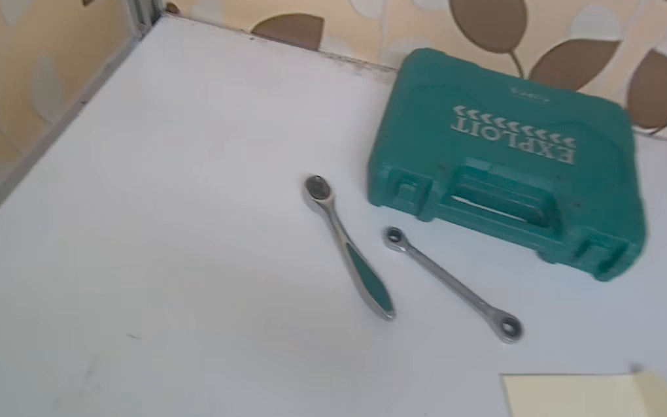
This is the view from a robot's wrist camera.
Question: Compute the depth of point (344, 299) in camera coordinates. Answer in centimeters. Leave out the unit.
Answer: 37

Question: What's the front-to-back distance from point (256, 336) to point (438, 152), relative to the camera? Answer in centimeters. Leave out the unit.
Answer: 5

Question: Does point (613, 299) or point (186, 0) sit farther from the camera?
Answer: point (186, 0)

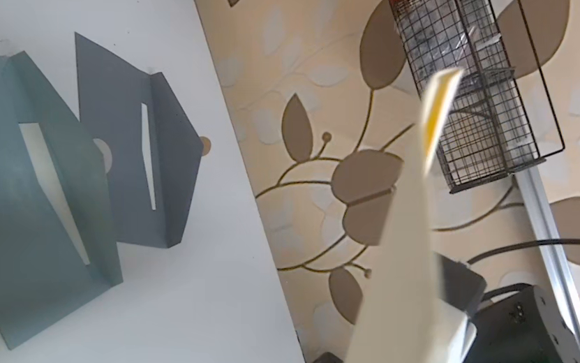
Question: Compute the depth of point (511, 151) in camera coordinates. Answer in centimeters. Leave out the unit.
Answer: 64

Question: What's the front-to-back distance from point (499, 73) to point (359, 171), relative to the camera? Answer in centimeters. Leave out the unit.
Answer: 14

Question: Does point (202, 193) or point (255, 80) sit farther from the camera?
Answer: point (255, 80)

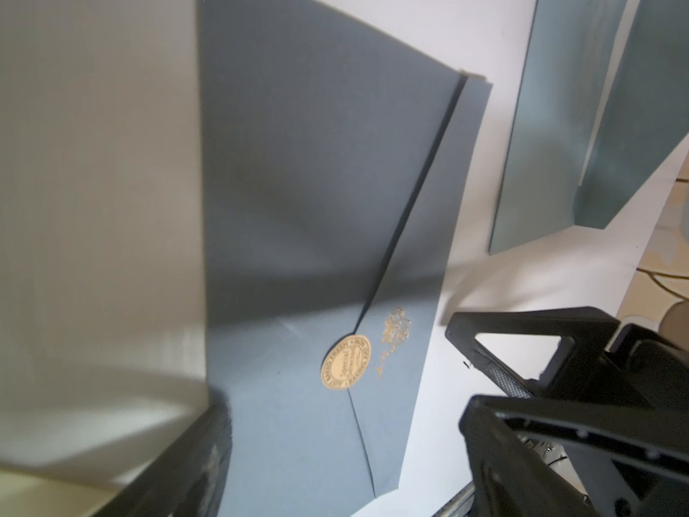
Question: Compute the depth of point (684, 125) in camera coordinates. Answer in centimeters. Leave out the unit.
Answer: 16

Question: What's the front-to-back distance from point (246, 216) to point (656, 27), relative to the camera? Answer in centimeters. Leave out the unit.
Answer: 8

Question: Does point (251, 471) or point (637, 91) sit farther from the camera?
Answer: point (637, 91)

